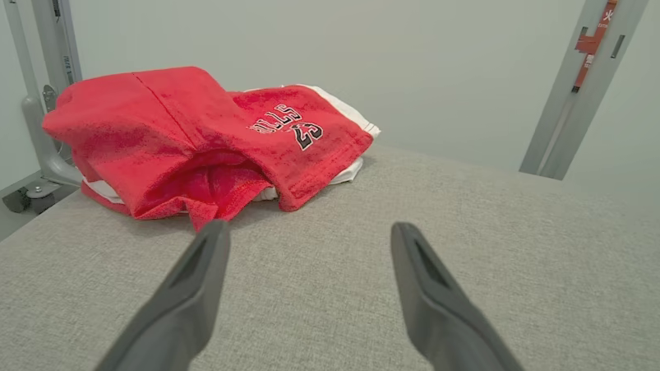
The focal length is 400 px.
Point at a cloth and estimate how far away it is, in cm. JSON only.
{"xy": [186, 146], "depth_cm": 29.6}
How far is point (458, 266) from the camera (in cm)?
29.3
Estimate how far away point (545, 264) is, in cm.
30.1
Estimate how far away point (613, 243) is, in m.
0.336
